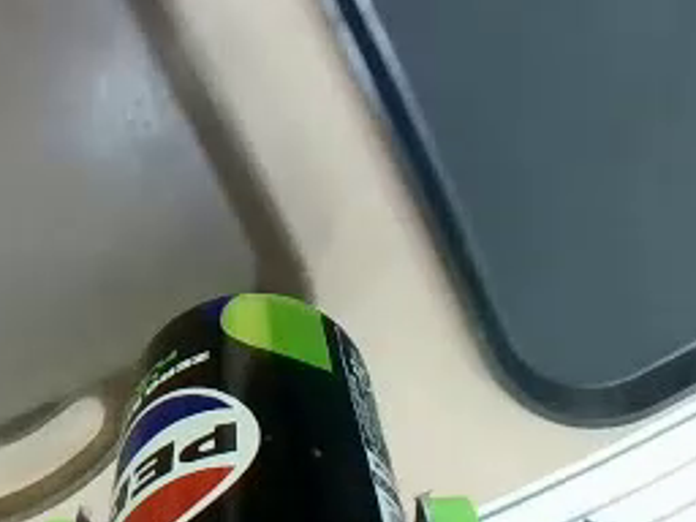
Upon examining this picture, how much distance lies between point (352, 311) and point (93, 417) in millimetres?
117

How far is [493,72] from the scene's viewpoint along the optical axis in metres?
0.379

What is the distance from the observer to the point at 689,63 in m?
0.386

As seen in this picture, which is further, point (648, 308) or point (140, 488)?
point (648, 308)

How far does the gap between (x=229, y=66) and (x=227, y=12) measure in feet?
0.069

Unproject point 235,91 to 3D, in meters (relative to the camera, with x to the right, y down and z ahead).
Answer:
(-0.043, -0.066, 0.374)

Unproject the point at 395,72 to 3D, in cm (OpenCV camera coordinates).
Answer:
(1.9, -7.3, 37.5)

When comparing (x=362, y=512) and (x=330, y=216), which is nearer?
(x=362, y=512)

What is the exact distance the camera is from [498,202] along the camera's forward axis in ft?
1.286

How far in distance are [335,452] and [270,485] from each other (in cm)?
1.4

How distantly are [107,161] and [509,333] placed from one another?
0.585ft

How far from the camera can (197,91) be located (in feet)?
1.207

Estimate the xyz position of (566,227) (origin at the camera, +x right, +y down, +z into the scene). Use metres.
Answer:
(0.090, -0.014, 0.398)

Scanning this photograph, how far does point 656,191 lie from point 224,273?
0.598 feet

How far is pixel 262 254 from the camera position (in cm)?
38.6

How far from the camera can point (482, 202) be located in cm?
39.1

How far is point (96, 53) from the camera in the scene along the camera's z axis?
1.187 feet

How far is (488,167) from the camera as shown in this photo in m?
0.388

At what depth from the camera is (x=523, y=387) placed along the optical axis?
0.401m

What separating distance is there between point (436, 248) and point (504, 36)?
8.9 cm
